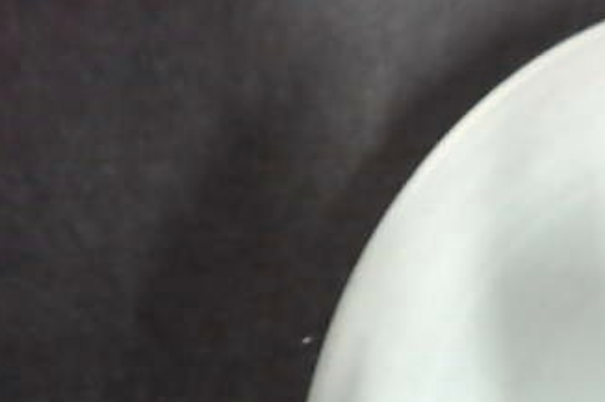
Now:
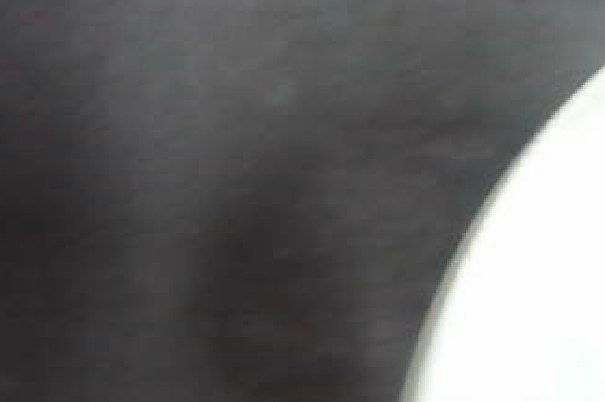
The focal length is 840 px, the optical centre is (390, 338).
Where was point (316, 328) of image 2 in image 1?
out of view
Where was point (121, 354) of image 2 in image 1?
[423, 63]
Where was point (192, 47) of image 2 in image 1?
out of view
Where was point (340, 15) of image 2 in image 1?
out of view
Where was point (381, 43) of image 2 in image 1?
out of view
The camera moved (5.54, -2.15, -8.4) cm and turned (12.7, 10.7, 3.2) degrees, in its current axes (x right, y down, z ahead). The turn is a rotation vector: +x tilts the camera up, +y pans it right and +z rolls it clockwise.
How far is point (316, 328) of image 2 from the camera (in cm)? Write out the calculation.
Same point in image 1: out of view, so can't triangulate
Estimated depth: about 29.2 cm
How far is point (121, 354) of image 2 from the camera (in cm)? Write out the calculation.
Same point in image 1: (423, 63)
Lens distortion: small
Corrected for the turn = (423, 63) rotated by (-12.7, -10.7, -3.2) degrees = (257, 260)
Disparity in x = 257 - 121 = 136 px
Pixels from centre = 257 - 390 = -133 px
Depth = (focal length * move right - pixels from centre * move ahead) / disparity = (840 * 5.54 - (-133) * (-8.4)) / 136 = (4653.6 - 1117.2) / 136 = 3536.4 / 136 = 26.0 cm
